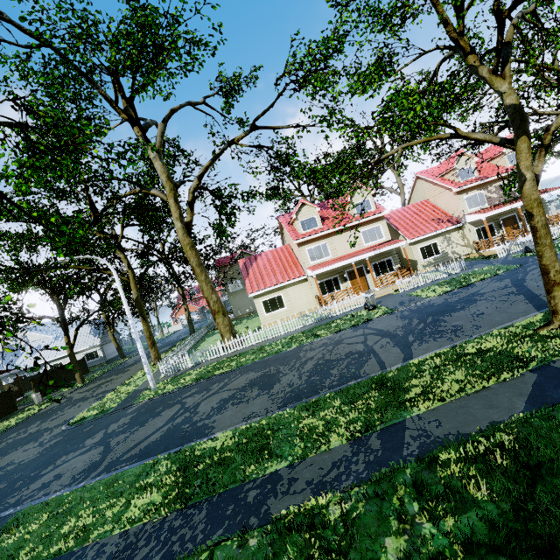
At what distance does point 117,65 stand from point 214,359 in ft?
65.3

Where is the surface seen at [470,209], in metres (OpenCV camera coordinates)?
(17.07, -6.32, 25.11)

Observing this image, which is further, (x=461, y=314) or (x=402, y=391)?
(x=461, y=314)

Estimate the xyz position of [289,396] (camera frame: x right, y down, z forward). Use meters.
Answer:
(0.32, 4.08, 9.79)

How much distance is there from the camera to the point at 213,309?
68.5ft

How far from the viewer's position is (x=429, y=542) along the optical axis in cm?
356

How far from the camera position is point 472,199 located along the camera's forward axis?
25172 mm

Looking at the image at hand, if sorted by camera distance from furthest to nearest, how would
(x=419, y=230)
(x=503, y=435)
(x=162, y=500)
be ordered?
(x=419, y=230) → (x=162, y=500) → (x=503, y=435)

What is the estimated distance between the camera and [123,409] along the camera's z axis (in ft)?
49.1

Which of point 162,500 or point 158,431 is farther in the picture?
point 158,431

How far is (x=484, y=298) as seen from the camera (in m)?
13.3

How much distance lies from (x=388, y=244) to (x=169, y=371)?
19559 millimetres

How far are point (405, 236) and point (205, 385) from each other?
21.0 metres

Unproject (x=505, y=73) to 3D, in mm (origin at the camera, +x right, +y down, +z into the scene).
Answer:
(6393, -5847, 7945)

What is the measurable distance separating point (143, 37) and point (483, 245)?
95.3 feet

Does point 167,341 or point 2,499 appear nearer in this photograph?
point 2,499

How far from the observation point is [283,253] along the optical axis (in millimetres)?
26781

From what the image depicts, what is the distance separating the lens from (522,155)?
25.4 feet

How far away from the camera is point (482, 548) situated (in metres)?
3.36

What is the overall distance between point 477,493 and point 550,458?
4.24ft

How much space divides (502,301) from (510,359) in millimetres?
6107

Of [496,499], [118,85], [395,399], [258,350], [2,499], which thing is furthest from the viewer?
[118,85]

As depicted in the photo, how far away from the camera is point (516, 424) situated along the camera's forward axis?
489 cm
